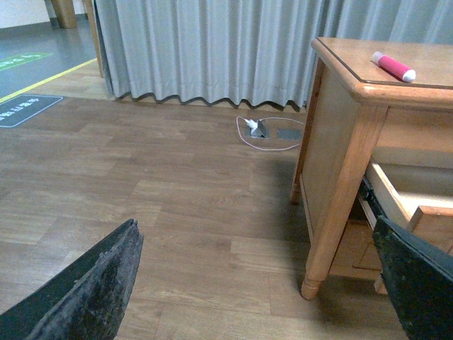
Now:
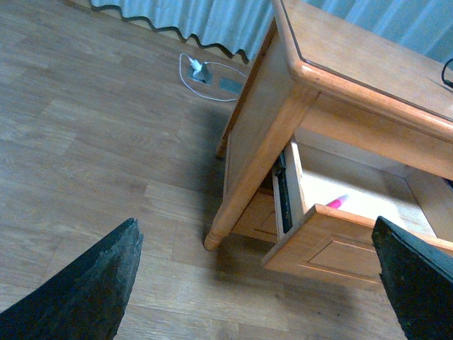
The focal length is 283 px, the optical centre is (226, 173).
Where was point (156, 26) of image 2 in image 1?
[210, 101]
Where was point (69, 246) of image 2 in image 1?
[171, 311]
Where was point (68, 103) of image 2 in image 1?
[150, 181]
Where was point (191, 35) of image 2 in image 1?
[241, 100]
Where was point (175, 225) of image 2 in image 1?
[266, 277]
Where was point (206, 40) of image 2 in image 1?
[256, 101]
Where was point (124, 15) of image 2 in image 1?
[182, 100]
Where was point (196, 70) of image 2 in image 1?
[253, 128]
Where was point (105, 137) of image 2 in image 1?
[185, 204]
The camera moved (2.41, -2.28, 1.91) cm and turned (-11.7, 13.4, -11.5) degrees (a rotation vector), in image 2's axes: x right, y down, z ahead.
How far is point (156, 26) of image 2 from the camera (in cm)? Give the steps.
Same point in image 1: (210, 101)
Lens distortion: small
With the camera's turn undone = (210, 101) rotated by (11.7, -13.4, 11.5) degrees = (161, 22)
Disparity in x = 161 - 156 = 5 px, too small to triangulate
Depth ≈ 150.8 cm
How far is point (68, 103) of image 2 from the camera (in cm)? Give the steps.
Same point in image 1: (150, 181)
Lens distortion: small
With the camera's turn undone = (150, 181) rotated by (11.7, -13.4, 11.5) degrees = (76, 96)
Disparity in x = 76 - 68 = 8 px, too small to triangulate
Depth ≈ 92.2 cm
